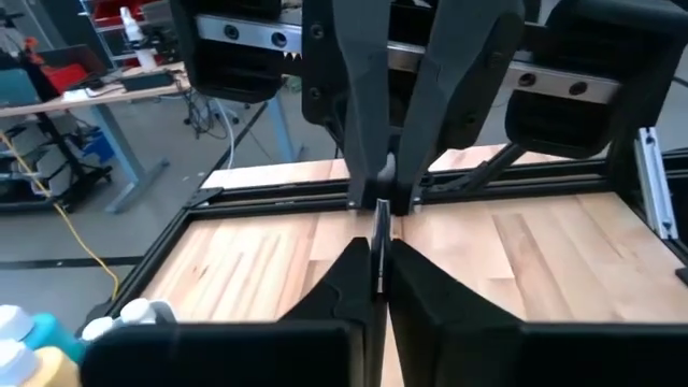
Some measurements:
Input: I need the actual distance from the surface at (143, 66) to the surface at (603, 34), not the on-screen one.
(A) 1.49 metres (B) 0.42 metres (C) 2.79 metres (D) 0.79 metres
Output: C
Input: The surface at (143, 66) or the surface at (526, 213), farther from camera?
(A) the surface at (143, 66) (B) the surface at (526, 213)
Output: A
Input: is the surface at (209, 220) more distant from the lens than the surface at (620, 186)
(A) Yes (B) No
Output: A
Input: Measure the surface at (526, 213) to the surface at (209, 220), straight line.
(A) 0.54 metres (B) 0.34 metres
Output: A
